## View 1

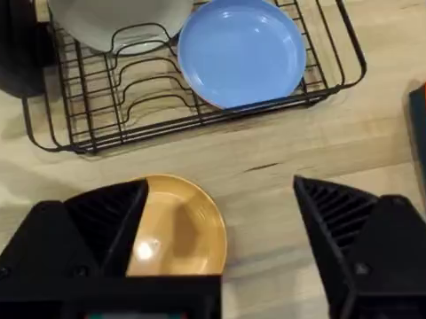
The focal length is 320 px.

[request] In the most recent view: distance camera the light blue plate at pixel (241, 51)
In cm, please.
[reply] 46.7 cm.
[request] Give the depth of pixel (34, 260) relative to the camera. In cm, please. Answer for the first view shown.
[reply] 11.7 cm.
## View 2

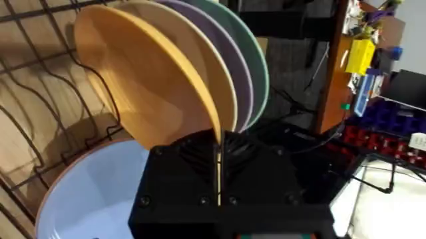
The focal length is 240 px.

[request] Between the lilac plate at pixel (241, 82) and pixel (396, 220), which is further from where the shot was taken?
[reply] Pixel (396, 220).
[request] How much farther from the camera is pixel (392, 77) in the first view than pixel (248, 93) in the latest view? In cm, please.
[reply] 26.8 cm.
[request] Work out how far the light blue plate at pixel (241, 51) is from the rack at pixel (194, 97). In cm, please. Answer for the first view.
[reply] 9.6 cm.
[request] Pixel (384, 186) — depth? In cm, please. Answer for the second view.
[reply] 202.8 cm.
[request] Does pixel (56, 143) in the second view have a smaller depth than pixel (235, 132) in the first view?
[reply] Yep.
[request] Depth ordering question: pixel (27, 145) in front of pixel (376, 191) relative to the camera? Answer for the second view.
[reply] Yep.
